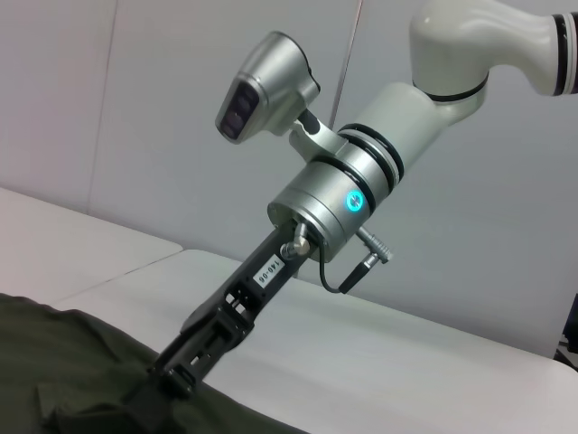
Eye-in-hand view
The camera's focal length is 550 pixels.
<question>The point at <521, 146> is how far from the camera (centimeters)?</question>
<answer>73 centimeters.</answer>
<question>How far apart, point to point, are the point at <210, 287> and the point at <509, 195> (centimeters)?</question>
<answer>42 centimeters.</answer>
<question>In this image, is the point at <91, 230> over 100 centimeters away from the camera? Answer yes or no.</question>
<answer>No.</answer>
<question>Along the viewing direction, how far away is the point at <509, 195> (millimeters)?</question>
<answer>745 millimeters.</answer>
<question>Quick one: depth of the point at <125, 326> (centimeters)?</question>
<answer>56 centimeters.</answer>
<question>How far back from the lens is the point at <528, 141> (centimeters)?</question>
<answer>73 centimeters.</answer>
